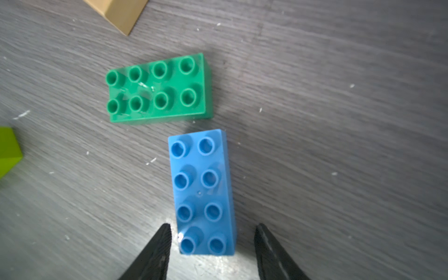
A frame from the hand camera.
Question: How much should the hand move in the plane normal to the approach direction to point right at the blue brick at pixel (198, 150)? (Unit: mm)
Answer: left 10 mm; up 46 mm

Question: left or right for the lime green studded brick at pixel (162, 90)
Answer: left

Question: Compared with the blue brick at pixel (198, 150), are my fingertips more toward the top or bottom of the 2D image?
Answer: bottom

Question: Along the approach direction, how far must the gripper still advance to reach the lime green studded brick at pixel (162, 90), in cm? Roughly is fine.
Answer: approx. 3 cm

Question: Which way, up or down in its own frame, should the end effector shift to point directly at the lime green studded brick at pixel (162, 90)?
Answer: up

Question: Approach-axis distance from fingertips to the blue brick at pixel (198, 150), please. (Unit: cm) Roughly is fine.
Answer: approx. 1 cm

